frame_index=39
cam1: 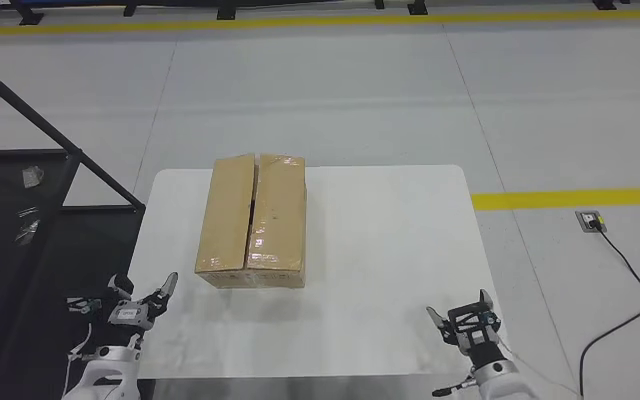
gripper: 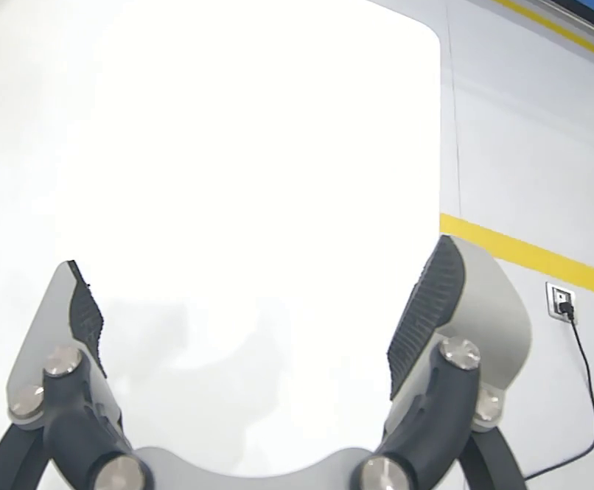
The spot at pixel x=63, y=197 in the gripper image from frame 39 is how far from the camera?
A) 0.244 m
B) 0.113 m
A
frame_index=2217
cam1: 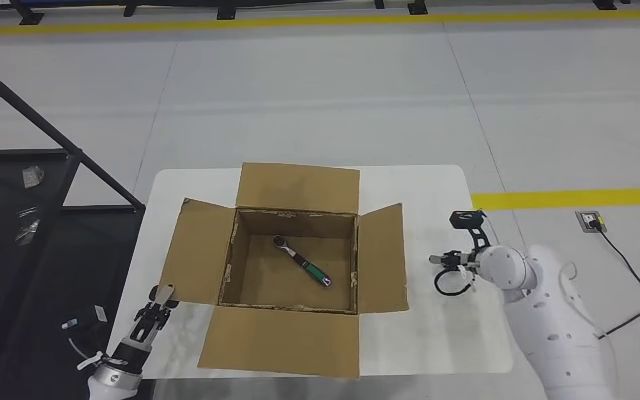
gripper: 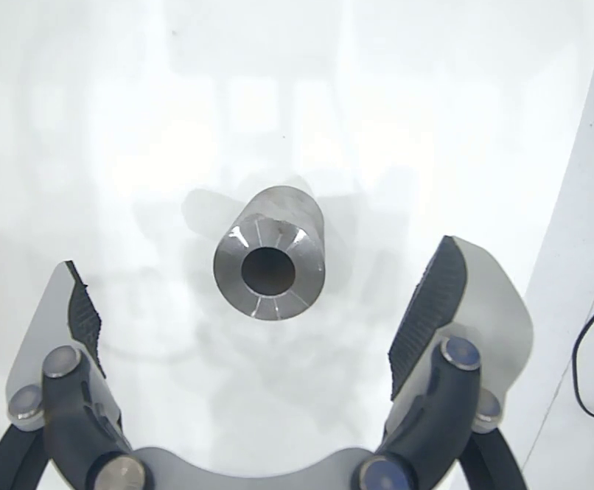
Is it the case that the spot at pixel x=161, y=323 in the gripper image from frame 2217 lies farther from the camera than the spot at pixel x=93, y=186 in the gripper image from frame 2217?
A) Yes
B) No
A
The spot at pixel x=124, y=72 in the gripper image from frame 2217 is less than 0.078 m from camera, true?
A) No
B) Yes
A
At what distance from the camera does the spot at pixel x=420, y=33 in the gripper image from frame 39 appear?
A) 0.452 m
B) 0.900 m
A
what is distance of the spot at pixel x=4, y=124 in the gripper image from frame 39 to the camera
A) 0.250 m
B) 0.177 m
A
